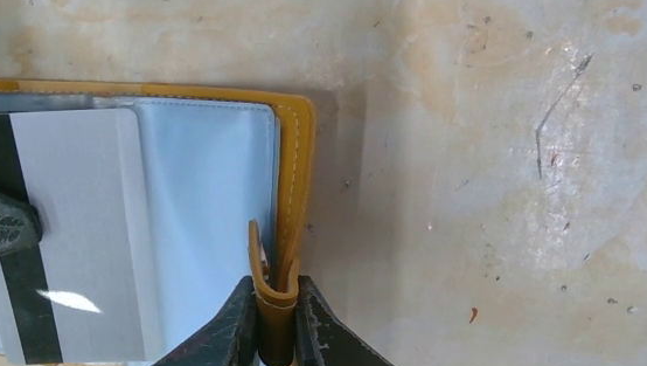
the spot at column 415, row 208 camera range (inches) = 5.7
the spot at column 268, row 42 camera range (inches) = 5.6
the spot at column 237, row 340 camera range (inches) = 3.6
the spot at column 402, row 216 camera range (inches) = 5.7
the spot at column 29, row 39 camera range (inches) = 6.0
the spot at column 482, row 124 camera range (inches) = 5.3
